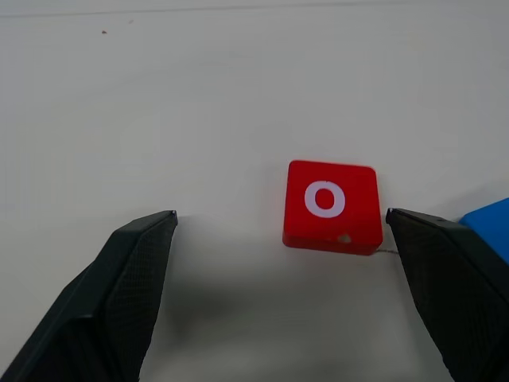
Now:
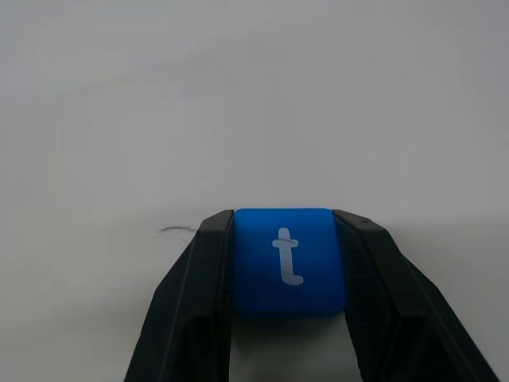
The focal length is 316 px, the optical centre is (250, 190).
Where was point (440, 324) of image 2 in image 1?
on the gripper
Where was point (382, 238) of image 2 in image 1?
on the gripper
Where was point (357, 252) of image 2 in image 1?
on the gripper
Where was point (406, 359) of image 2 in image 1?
on the gripper
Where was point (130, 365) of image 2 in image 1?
on the gripper
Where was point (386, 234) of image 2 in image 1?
on the gripper
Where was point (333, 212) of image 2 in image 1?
on the gripper
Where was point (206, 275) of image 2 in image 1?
on the gripper
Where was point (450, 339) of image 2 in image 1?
on the gripper
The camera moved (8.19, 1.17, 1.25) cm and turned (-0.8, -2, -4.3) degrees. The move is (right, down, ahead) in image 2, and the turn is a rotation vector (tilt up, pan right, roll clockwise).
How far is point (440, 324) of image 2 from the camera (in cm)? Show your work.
Match in image 1: it moves with the camera, so can't triangulate
Depth ≈ 5.8 cm
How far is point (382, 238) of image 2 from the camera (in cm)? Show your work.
Match in image 1: it moves with the camera, so can't triangulate
Depth ≈ 7.3 cm
